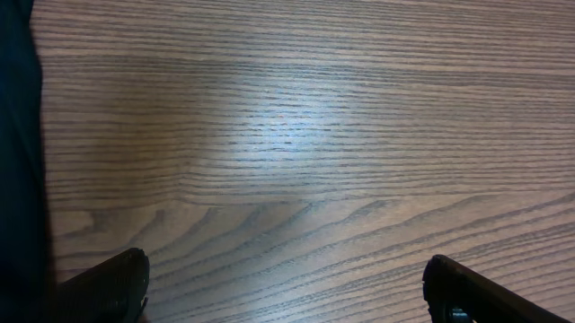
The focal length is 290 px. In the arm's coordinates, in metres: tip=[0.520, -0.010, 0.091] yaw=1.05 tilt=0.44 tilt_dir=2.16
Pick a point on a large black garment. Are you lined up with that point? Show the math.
Large black garment: at (22, 214)
Spot straight below the gripper: (257, 205)
Offset right in the picture ≈ -0.123 m
Offset up in the picture ≈ 0.002 m
Picture right, in the arm's axes = (cos(yaw), sin(yaw)) = (cos(1.05), sin(1.05)) = (0.498, 0.867)
Picture up, in the arm's axes = (-sin(yaw), cos(yaw)) = (-0.867, 0.498)
Move = offset right × picture right + offset up × picture up = -0.123 × (0.498, 0.867) + 0.002 × (-0.867, 0.498) = (-0.063, -0.106) m
New position = tip + move = (0.520, -0.010) + (-0.063, -0.106) = (0.457, -0.116) m
Distance to move = √((-0.063)² + (-0.106)²) = 0.123 m
Lined up (within 0.02 m)? 0.123 ≥ 0.02, so no
